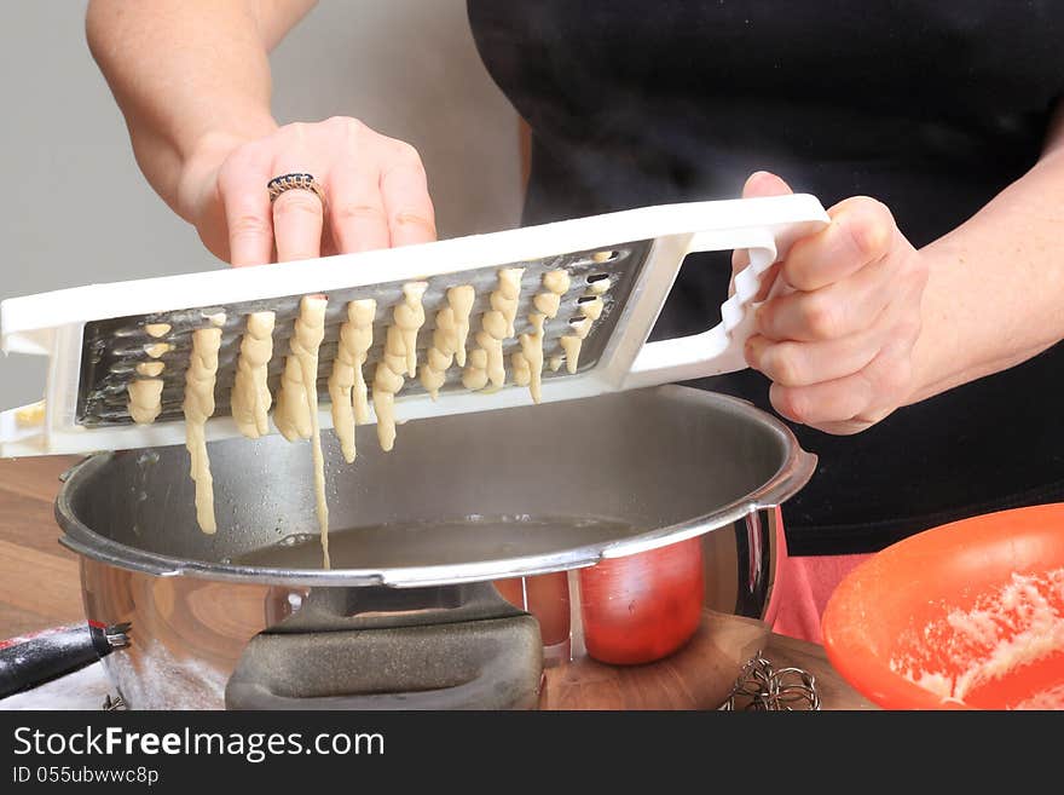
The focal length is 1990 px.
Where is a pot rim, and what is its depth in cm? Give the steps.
Position in the image: (447, 572)
Opposite edges: (61, 542), (810, 476)
Apparent size = √((810 − 61)² + (542 − 476)²) = 752 px
True size ≈ 23.3 cm
Depth = focal length × true size / apparent size = 1990 × 23.3 / 752 = 61.7 cm
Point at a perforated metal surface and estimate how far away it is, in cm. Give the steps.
Position in the image: (131, 333)
Opposite edges: (82, 372), (634, 280)
Apparent size = √((634 − 82)² + (372 − 280)²) = 560 px
True size ≈ 19.0 cm
Depth = focal length × true size / apparent size = 1990 × 19.0 / 560 = 67.5 cm
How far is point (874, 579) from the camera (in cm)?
63.9
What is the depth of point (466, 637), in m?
0.608
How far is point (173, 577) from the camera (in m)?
0.604
